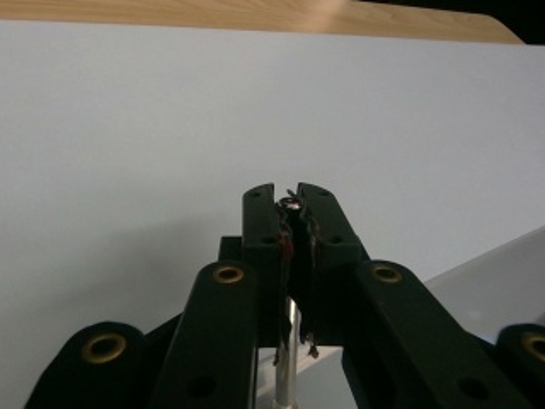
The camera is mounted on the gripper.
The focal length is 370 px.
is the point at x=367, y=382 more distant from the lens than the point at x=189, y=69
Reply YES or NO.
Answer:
NO
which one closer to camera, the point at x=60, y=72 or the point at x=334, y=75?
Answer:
the point at x=60, y=72
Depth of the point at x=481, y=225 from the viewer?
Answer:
21.5 centimetres
